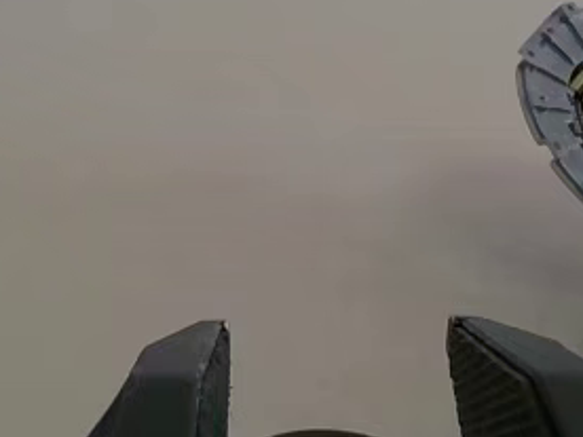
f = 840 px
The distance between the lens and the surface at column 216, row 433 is 0.084 meters.
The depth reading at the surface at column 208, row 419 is 0.078 meters.
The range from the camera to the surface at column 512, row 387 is 0.081 meters.
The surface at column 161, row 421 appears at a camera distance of 0.073 meters.
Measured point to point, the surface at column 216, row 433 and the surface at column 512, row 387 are 0.030 meters apart.
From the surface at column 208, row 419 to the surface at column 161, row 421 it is 0.006 meters.
